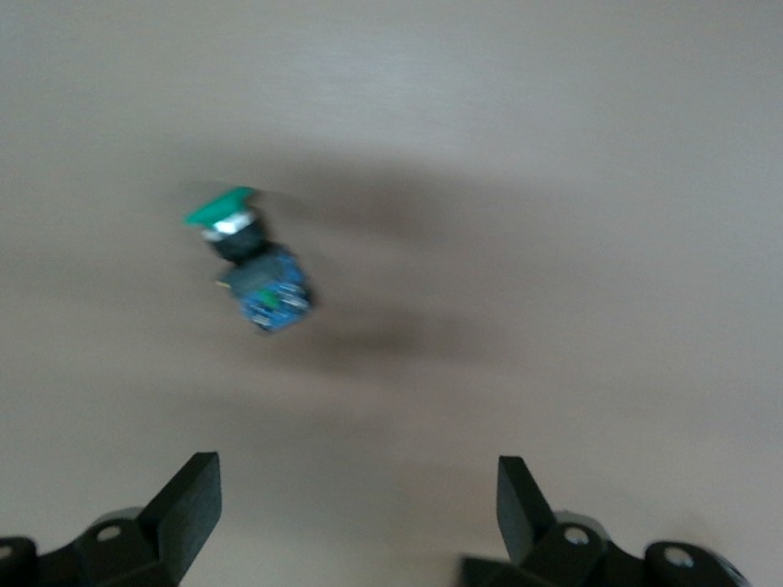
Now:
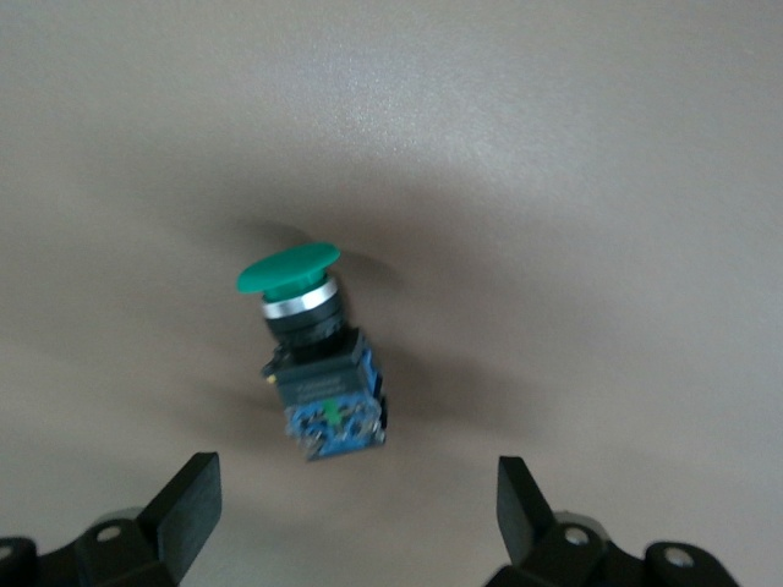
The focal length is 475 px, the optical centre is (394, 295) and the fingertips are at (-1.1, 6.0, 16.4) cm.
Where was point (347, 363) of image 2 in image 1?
[272, 264]
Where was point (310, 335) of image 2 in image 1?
[241, 248]
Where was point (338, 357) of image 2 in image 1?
[263, 260]
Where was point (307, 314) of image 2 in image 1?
[237, 235]
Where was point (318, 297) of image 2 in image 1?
[243, 223]
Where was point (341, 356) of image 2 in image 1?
[266, 259]
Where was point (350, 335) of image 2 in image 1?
[270, 246]
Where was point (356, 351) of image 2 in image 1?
[278, 256]
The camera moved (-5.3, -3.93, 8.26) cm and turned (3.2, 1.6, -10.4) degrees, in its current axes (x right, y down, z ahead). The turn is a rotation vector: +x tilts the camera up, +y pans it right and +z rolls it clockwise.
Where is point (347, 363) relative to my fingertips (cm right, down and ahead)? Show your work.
Match in image 1: (272, 264)
Lens distortion: small
Corrected for the turn = (272, 264) rotated by (-3.2, -1.6, 10.4) degrees = (264, 268)
Disparity in y = 268 - 363 = -95 px
Pixels from centre = 268 - 295 = -27 px
Depth = (focal length * move down - pixels from centre * move ahead) / disparity = (475 * (-3.93) - (-27) * 8.26) / (-95) = (-1866.75 - (-223.02)) / (-95) = -1643.73 / (-95) = 17.3 cm
Right of the camera = (x - centre x) * depth / focal length = (347 - 394) * 17.3 / 475 = -1.7 cm
Down from the camera = (y - centre y) * depth / focal length = (363 - 295) * 17.3 / 475 = 2.5 cm
Offset = (right, down, depth) - fingertips = (-1.7, 2.5, 17.3) - (-1.1, 6.0, 16.4) = (-0.6, -3.5, 0.9) cm
Between the fingers? no
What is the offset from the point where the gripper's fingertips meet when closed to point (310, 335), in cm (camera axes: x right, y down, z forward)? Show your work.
Match in image 1: (241, 248)
Lens distortion: small
Corrected for the turn = (241, 248) rotated by (-3.2, -1.6, 10.4) degrees = (236, 246)
Disparity in y = 246 - 335 = -89 px
Pixels from centre = 246 - 295 = -49 px
Depth = (focal length * move down - pixels from centre * move ahead) / disparity = (475 * (-3.93) - (-49) * 8.26) / (-89) = (-1866.75 - (-404.74)) / (-89) = -1462.01 / (-89) = 16.4 cm
Right of the camera = (x - centre x) * depth / focal length = (310 - 394) * 16.4 / 475 = -2.9 cm
Down from the camera = (y - centre y) * depth / focal length = (335 - 295) * 16.4 / 475 = 1.4 cm
Offset = (right, down, depth) - fingertips = (-2.9, 1.4, 16.4) - (-1.1, 6.0, 16.4) = (-1.8, -4.6, 0.0) cm
Between the fingers? no
